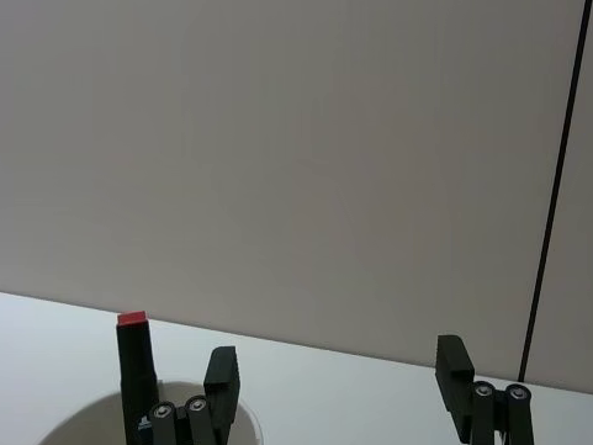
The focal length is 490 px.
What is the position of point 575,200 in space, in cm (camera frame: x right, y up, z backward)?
(19.4, 1.5, -32.6)

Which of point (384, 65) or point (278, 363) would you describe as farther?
point (278, 363)

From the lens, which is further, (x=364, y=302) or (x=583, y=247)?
(x=364, y=302)

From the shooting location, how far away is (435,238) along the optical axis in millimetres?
372

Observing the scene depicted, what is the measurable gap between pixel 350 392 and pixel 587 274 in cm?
20.0

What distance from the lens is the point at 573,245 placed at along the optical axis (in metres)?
0.34

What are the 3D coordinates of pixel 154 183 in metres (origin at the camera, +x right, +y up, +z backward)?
(-0.124, 0.035, -0.436)

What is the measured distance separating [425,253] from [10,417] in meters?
0.34

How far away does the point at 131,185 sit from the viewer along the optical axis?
445 mm

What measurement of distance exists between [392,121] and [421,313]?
16.4cm

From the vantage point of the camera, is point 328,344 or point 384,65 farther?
point 328,344

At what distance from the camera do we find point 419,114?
13.26 inches

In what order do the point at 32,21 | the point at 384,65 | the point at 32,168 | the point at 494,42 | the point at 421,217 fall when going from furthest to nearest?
1. the point at 32,168
2. the point at 32,21
3. the point at 421,217
4. the point at 384,65
5. the point at 494,42

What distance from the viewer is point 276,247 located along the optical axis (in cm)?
42.3

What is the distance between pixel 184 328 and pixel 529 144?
1.111ft

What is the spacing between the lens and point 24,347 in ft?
1.49

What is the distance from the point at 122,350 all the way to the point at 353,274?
234 mm

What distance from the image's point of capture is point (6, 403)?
39.5 centimetres

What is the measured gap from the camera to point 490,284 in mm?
373

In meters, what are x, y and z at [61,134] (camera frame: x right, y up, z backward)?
(-0.211, 0.079, -0.447)

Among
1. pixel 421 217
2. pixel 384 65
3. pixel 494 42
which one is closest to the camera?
pixel 494 42

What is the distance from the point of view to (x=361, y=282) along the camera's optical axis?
1.346 feet

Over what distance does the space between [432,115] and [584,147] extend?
103mm
